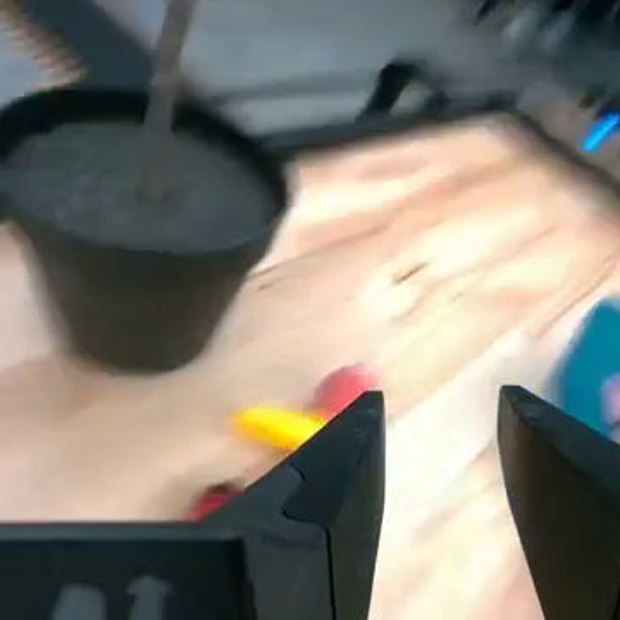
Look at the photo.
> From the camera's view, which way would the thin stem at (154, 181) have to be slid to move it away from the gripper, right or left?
Left
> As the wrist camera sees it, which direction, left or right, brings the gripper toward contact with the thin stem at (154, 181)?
Left
